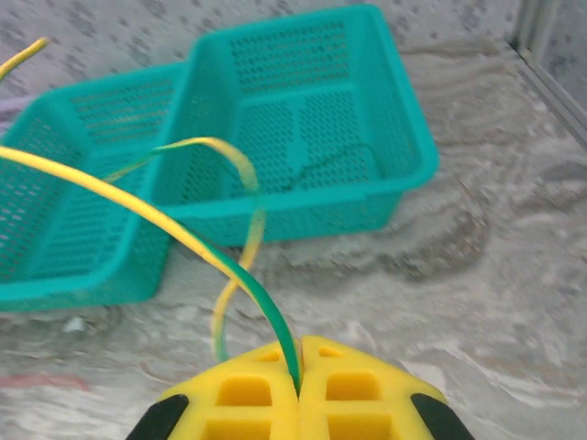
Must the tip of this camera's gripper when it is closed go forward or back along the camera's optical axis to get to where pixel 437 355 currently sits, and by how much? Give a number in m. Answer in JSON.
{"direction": "forward", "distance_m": 0.201}

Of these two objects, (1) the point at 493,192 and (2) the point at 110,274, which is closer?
(2) the point at 110,274

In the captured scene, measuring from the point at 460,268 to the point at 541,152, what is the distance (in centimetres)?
18.3

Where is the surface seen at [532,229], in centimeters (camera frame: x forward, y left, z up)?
(34.4, -23.1, -0.9)

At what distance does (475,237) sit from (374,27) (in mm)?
291

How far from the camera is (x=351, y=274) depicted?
356mm

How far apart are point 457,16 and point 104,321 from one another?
0.647 metres

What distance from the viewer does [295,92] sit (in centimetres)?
55.8

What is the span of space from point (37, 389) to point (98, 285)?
166 millimetres

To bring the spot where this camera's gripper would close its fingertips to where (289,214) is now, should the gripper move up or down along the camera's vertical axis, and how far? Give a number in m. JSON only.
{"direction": "up", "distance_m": 0.040}

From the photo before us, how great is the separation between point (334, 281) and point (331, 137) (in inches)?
8.42

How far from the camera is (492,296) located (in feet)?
1.028

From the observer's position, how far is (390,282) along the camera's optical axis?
342mm

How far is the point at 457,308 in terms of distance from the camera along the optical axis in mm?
314

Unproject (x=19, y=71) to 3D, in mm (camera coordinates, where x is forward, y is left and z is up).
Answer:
(583, 452, 244)

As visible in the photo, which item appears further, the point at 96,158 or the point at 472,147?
the point at 96,158

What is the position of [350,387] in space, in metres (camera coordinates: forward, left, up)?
(0.073, -0.011, -0.034)

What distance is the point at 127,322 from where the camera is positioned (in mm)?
377

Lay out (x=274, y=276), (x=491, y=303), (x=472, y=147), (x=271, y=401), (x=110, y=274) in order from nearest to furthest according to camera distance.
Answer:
(x=271, y=401) → (x=110, y=274) → (x=491, y=303) → (x=274, y=276) → (x=472, y=147)

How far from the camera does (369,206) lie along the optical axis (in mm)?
324

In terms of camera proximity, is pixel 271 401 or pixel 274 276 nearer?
pixel 271 401

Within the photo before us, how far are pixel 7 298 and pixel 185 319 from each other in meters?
0.149

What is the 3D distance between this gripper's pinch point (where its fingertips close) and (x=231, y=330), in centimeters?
27.1

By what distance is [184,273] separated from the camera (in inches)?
15.75

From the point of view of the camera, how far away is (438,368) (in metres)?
0.288

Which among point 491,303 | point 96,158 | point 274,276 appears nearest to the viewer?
point 491,303

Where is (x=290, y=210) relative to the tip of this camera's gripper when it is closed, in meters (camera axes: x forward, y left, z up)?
(0.196, 0.005, 0.044)
